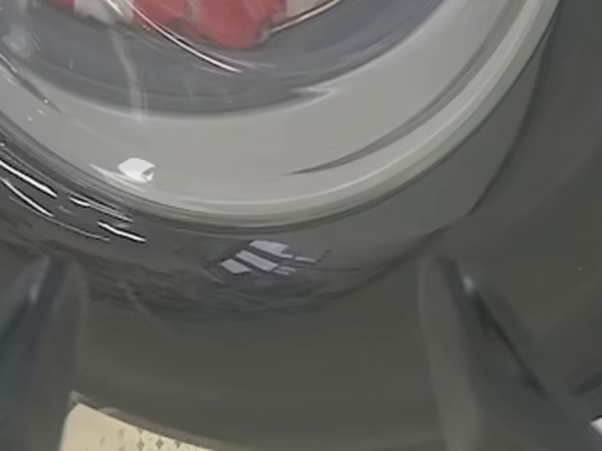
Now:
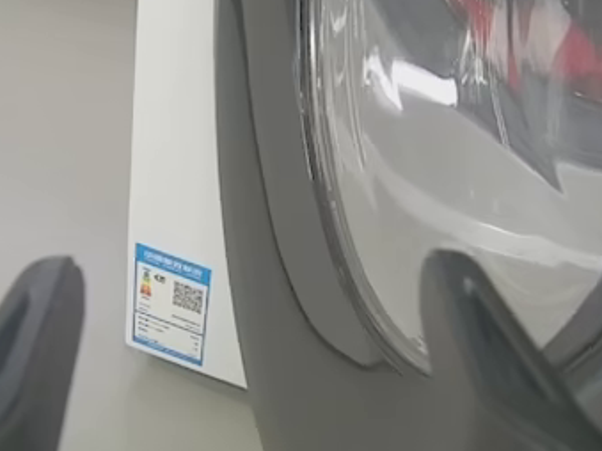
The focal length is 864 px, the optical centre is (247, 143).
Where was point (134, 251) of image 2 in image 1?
out of view
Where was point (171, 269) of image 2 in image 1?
out of view
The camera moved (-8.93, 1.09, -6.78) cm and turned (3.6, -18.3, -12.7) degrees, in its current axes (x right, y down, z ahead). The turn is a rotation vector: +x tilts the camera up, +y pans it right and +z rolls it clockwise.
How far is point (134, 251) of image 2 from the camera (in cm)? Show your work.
Match in image 1: out of view, so can't triangulate
Depth by eye ~ 67.9 cm
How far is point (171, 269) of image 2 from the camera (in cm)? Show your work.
Match in image 1: out of view, so can't triangulate
Depth by eye ~ 67.6 cm
